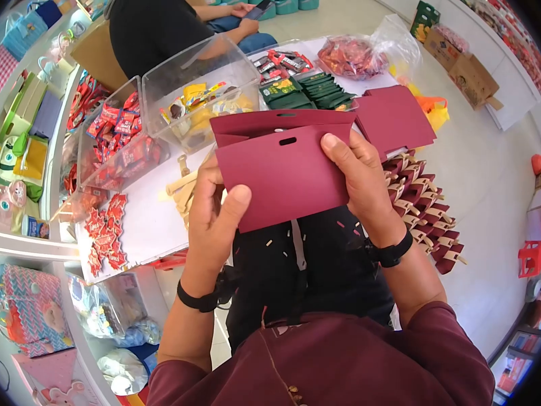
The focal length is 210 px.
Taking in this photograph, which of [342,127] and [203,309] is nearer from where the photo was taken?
[342,127]

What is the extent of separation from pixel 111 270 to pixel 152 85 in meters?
0.547

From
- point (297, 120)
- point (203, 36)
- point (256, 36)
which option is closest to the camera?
point (297, 120)

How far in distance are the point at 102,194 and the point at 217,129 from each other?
0.523 meters

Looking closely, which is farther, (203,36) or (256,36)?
(256,36)

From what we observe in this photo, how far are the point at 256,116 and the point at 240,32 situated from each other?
62.8 centimetres

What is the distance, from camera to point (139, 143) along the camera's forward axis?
1.395ft

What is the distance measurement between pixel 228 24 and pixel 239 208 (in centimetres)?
87.0

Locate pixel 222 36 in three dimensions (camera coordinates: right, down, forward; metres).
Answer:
(-0.118, -0.436, 0.405)

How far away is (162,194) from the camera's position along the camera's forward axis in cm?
48.1

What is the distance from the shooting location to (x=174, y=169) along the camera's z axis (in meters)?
0.494

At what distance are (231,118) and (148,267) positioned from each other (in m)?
0.957

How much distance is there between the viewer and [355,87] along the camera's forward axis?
1.597 ft

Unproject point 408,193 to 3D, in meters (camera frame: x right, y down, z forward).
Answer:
(0.641, -0.044, 0.808)

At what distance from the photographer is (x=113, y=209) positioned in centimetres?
47.9

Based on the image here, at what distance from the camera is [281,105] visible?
0.420 metres

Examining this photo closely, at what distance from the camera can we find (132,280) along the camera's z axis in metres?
0.748

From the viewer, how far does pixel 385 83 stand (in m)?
0.480

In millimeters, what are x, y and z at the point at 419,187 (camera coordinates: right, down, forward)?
(687, -69, 778)

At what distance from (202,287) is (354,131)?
273 mm

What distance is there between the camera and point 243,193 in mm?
216

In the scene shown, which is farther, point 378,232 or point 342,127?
point 378,232

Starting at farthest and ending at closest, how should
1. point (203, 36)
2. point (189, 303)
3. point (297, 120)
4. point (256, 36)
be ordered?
point (256, 36)
point (203, 36)
point (189, 303)
point (297, 120)
